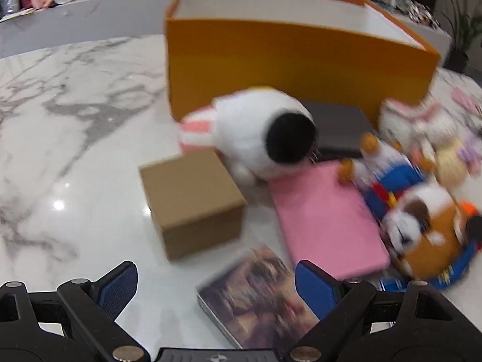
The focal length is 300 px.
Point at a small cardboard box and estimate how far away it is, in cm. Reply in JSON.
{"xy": [191, 203], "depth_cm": 19.5}
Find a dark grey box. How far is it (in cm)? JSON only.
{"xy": [336, 125], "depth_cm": 26.8}
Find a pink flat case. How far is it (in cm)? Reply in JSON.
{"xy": [325, 215], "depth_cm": 21.5}
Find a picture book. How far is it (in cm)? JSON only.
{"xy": [257, 304], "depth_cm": 16.9}
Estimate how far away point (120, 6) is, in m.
1.232
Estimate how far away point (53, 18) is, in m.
1.244
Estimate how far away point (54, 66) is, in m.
0.447
